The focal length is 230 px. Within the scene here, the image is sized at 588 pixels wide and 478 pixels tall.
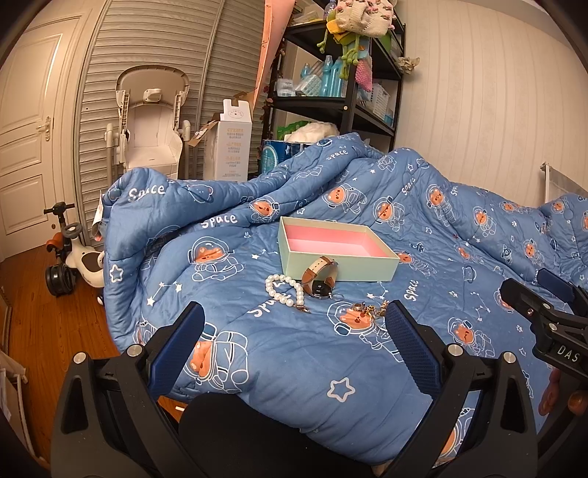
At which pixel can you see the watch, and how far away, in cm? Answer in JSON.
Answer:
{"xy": [321, 277], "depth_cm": 32.0}

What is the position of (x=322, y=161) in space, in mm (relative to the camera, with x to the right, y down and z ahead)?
(85, -219, 622)

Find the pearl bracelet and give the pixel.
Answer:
[284,290]

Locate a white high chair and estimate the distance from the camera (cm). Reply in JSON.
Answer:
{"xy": [152, 121], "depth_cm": 104.5}

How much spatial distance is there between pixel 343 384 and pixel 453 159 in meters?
1.566

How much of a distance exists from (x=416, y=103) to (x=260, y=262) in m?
1.583

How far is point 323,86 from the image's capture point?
2.891 feet

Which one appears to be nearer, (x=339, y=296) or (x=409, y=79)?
(x=339, y=296)

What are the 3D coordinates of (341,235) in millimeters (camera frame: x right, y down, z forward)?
(106, -5, 491)

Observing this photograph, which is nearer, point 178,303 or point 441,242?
point 178,303

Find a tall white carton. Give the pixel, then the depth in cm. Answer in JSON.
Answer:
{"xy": [230, 143], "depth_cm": 66.2}

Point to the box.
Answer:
(338, 253)

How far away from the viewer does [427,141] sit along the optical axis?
1.252 meters

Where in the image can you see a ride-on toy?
[74, 257]

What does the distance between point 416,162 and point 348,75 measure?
0.485m

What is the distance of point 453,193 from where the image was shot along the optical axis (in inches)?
23.93

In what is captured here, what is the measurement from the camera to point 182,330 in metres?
0.082

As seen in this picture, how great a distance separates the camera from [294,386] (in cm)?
17.5

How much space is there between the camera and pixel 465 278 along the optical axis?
40.6 centimetres

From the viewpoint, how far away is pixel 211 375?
0.639ft

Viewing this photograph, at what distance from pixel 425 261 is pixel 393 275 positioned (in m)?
0.143

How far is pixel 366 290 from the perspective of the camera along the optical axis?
347 mm

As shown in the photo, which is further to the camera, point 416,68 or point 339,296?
point 416,68
